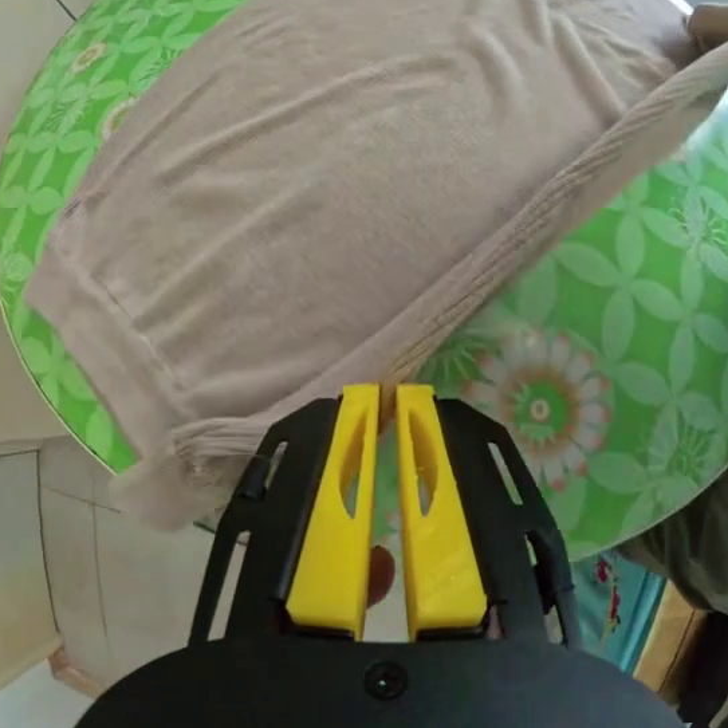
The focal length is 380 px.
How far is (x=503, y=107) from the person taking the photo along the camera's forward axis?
0.265 m

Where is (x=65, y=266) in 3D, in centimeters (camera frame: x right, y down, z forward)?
(-26.1, -9.0, 26.4)

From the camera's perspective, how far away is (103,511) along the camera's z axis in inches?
42.69

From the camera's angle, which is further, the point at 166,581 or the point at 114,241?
the point at 166,581

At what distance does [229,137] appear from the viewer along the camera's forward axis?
272 mm

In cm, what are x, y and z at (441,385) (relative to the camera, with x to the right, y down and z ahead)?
(5.4, 1.5, 25.6)

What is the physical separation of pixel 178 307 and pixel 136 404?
0.079m

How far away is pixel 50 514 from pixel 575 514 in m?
1.696

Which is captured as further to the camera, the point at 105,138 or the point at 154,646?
the point at 154,646

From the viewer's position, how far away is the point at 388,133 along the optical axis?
26.6 centimetres

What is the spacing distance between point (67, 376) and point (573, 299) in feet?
1.381

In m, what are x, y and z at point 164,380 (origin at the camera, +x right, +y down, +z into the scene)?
(-0.146, 0.010, 0.253)

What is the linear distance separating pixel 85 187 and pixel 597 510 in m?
0.525

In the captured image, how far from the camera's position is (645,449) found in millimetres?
248

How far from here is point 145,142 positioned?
277mm

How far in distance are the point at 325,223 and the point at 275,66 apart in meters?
0.184

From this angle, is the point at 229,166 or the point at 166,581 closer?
the point at 229,166

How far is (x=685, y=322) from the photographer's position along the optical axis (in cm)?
25.6

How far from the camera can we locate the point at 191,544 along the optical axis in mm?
1075

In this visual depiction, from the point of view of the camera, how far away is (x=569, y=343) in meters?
0.256

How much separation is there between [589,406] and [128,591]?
1.576 metres
